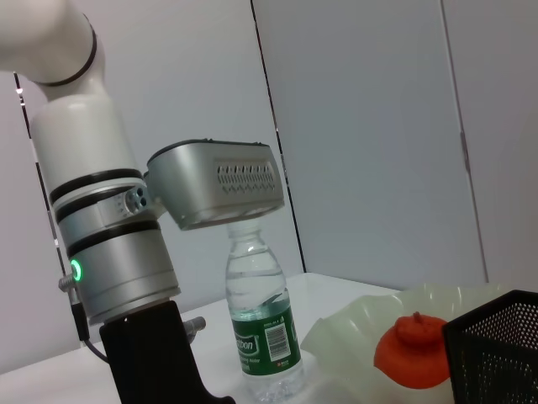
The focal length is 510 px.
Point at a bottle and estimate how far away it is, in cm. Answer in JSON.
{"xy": [256, 292], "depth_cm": 47.9}
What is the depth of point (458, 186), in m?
0.615
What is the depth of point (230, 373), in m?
0.574
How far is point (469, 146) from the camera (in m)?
0.589
